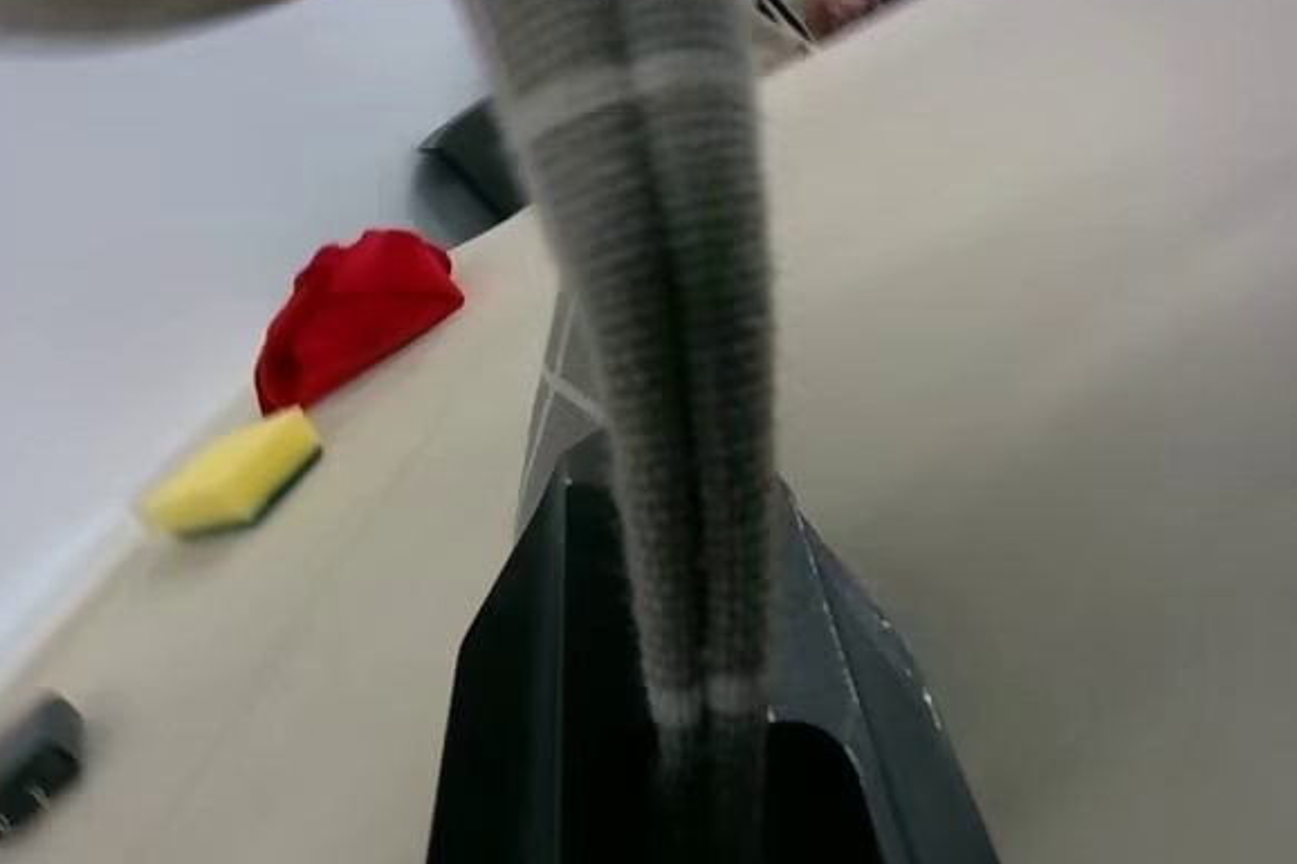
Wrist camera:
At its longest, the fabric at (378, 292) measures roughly 158 millimeters.
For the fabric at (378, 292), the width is 88 millimeters.
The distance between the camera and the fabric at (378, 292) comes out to 640 millimeters.
